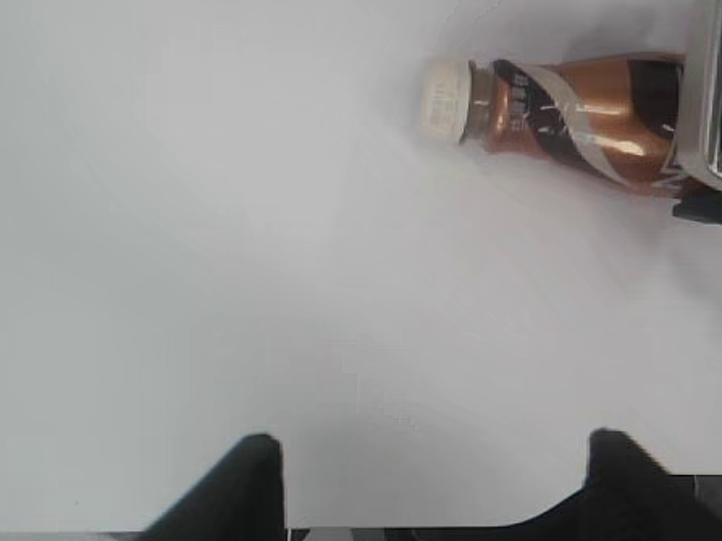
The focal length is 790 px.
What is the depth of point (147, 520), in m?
0.337
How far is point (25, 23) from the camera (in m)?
0.314
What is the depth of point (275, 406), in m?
0.342
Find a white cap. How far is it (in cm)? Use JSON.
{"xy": [446, 84], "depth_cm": 30.8}
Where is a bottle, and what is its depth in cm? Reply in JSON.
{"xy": [601, 117], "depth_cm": 30.8}
